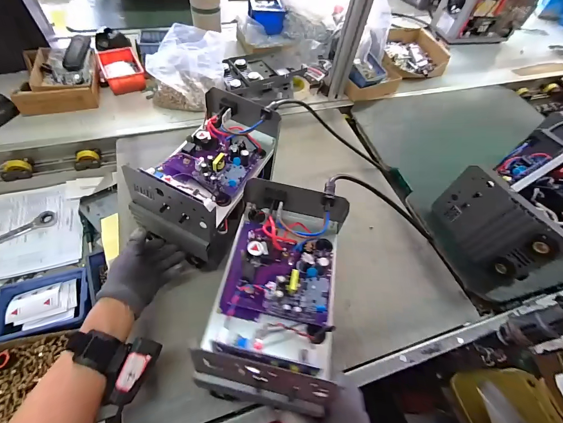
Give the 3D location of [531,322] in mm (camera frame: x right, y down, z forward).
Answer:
(374, 166, 464)

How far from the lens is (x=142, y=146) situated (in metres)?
0.644

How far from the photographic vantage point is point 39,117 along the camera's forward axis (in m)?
0.638

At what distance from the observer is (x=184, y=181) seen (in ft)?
1.519

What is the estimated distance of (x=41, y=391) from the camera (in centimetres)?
29.0

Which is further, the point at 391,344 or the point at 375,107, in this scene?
the point at 375,107

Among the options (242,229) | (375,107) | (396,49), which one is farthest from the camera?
(396,49)

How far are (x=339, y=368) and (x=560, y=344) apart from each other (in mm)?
385

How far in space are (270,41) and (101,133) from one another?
0.579 m

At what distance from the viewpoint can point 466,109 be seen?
963mm

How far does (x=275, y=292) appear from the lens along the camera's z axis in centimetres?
35.3

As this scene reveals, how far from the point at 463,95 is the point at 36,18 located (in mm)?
1285

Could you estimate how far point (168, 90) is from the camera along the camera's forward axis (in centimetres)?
70.6

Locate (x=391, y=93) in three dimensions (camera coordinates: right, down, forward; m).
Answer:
(0.342, -0.373, 0.907)

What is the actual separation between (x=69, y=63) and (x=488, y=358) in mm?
1130

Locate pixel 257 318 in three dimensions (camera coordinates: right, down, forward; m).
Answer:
(-0.031, 0.132, 0.361)

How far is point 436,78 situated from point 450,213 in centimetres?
59.0

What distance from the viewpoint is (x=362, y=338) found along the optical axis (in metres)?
0.491

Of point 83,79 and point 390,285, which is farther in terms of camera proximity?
point 83,79

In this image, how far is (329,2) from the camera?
88.3cm

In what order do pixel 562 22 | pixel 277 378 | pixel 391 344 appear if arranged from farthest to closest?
1. pixel 562 22
2. pixel 391 344
3. pixel 277 378

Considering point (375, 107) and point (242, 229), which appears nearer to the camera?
point (242, 229)

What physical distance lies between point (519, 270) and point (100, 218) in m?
0.813
